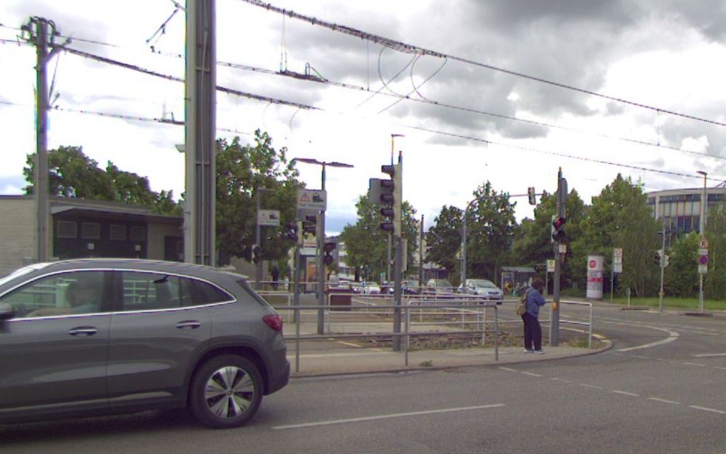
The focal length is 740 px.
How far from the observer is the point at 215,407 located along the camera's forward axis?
323 inches

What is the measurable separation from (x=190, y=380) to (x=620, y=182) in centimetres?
7152

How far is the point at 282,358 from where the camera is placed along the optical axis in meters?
7.72

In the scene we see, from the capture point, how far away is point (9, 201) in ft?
93.4

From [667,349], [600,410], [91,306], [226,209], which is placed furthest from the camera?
[226,209]

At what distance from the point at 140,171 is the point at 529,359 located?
5497cm

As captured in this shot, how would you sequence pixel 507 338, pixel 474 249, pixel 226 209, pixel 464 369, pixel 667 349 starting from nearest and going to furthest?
1. pixel 464 369
2. pixel 667 349
3. pixel 507 338
4. pixel 226 209
5. pixel 474 249

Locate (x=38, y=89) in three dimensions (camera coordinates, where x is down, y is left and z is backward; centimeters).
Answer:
(-386, 957, -2341)

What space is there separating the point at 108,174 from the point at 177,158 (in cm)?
5373

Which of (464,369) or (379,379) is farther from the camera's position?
(464,369)

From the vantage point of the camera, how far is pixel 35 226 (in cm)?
2328

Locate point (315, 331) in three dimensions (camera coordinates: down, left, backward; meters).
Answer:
(1.06, 0.49, -7.87)

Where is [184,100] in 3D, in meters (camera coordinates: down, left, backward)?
(-1.79, 2.63, -11.50)

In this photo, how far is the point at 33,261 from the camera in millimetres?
22964

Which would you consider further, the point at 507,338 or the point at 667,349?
the point at 507,338

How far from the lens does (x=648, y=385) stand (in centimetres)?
972

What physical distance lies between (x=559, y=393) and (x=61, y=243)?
2371cm

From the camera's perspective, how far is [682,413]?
7.88 meters

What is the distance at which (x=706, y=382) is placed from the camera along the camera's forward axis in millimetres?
10313

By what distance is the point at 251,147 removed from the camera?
33182mm

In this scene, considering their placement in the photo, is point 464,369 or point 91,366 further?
point 464,369

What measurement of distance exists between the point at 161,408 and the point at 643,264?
56.7m

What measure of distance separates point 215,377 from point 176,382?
39cm
